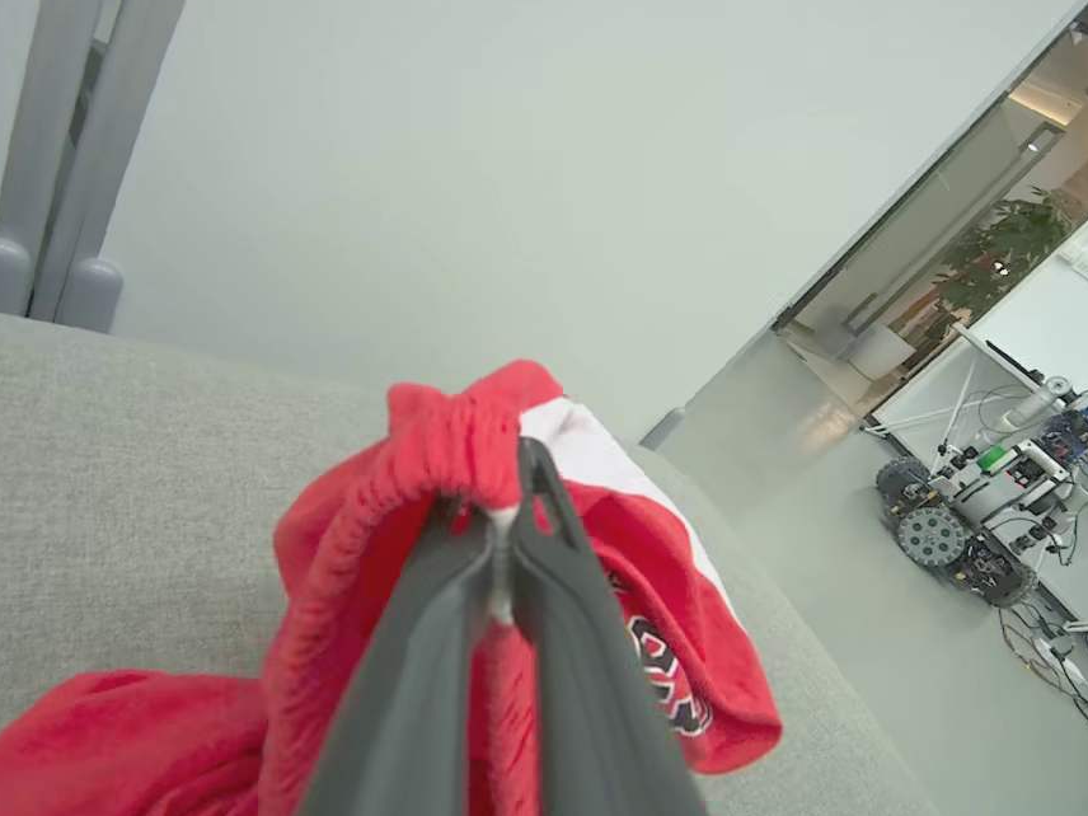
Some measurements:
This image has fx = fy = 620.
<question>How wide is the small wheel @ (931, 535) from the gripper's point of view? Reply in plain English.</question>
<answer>The small wheel @ (931, 535) measures 0.211 m across.</answer>
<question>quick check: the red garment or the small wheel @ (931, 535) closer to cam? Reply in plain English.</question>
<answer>Between the red garment and the small wheel @ (931, 535), the lens is nearest to the red garment.</answer>
